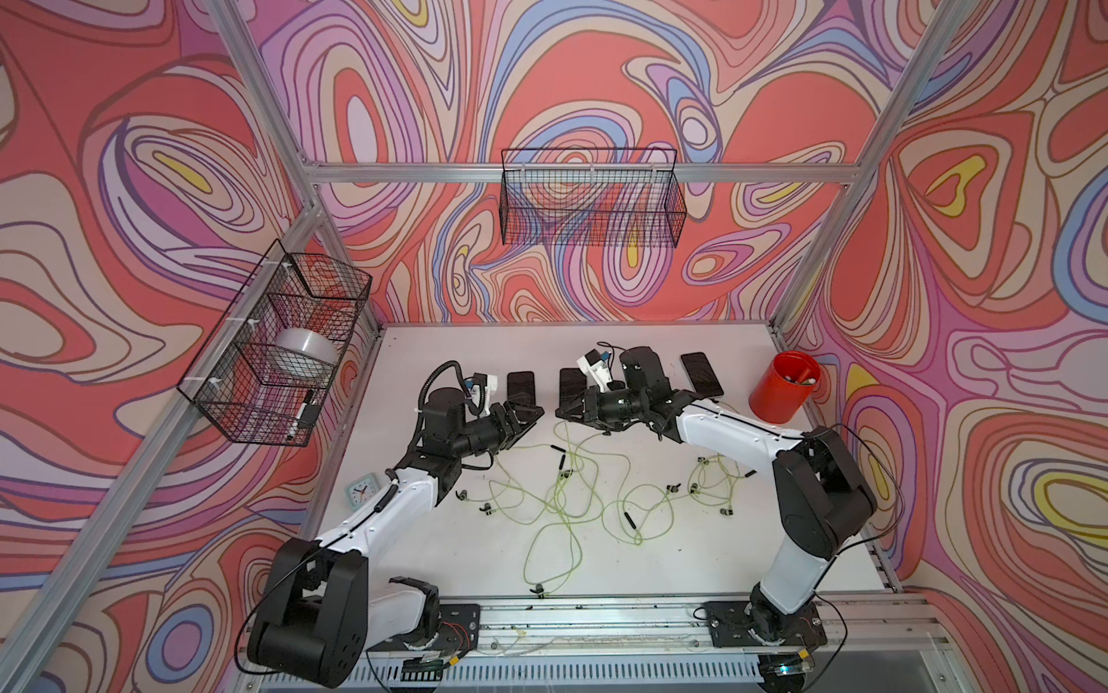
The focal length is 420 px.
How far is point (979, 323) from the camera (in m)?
0.664
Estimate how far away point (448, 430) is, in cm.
65.7
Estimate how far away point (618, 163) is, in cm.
92.5
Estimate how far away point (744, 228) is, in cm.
104.9
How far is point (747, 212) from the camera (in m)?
1.013
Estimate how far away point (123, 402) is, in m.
0.547
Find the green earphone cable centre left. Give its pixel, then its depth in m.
(548, 590), 0.796 m
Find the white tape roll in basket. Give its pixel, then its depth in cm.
(310, 342), 75.3 cm
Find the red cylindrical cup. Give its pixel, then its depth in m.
(790, 377), 1.013 m
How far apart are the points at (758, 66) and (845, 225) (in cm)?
42.5
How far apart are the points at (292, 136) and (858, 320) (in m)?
1.249
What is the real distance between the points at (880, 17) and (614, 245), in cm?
61.7
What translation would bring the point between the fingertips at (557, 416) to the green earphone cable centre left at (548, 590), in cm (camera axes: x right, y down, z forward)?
-1.7, 32.3, -3.7
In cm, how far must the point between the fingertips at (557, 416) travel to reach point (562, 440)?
16.1
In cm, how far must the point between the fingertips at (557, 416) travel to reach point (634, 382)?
18.3
